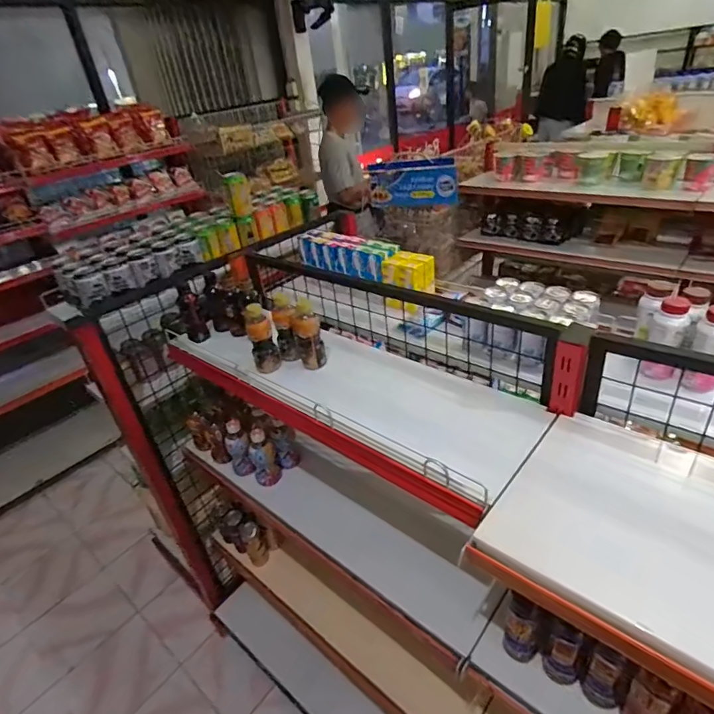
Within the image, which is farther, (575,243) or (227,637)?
(575,243)

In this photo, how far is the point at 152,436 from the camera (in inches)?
50.99

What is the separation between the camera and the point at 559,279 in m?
2.415

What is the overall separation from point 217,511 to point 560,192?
5.629ft

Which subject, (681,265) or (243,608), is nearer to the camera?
(243,608)

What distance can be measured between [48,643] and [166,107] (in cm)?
243.2

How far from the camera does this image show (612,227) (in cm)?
183.0

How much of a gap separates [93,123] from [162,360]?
1708 millimetres

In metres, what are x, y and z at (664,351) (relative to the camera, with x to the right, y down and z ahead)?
(0.445, -0.008, 0.664)

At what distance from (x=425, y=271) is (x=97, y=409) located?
202.3 cm

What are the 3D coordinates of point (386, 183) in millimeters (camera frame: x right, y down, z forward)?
(136, -801, 2122)

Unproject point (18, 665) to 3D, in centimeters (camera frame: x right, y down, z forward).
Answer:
(-116.2, 105.7, 157.6)

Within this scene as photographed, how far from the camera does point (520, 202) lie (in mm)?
2031

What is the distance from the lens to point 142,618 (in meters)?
1.653

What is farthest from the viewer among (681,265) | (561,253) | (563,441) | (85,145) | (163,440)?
(85,145)

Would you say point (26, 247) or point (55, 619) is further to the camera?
point (26, 247)

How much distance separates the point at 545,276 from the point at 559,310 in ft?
5.968

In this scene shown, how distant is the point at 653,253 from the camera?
181.5cm

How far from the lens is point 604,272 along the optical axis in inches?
78.82

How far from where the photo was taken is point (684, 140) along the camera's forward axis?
1.713 meters

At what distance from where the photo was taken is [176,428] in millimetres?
1342

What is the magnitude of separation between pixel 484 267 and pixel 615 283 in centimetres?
65.8

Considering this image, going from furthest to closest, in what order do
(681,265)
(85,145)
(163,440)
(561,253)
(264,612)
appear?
1. (85,145)
2. (561,253)
3. (681,265)
4. (264,612)
5. (163,440)
